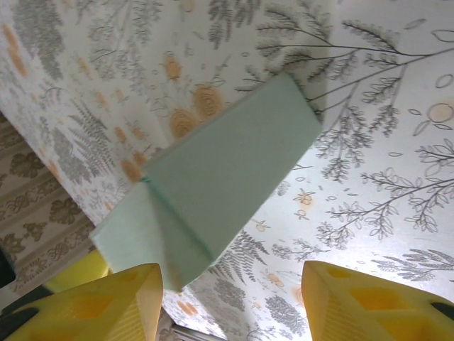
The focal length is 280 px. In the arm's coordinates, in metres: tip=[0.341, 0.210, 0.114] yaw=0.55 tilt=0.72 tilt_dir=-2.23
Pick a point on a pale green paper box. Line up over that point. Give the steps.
Pale green paper box: at (177, 220)
Where the gripper would land: (344, 145)
Offset right in the picture ≈ -0.026 m
Offset up in the picture ≈ 0.008 m, after correcting for the viewing angle (in raw pixels, the point is below the landing spot)
Picture right, in the arm's axes = (cos(yaw), sin(yaw)) = (cos(0.55), sin(0.55)) = (0.853, 0.523)
Picture up, in the arm's axes = (-sin(yaw), cos(yaw)) = (-0.523, 0.853)
Move = offset right * picture right + offset up * picture up = -0.026 * (0.853, 0.523) + 0.008 * (-0.523, 0.853) = (-0.026, -0.007) m
Goal = tip + move = (0.341, 0.210) + (-0.026, -0.007) = (0.315, 0.203) m
Distance to move = sqrt((-0.026)^2 + (-0.007)^2) = 0.027 m
Lined up to begin with (within 0.02 m)? 0.027 >= 0.02, so no
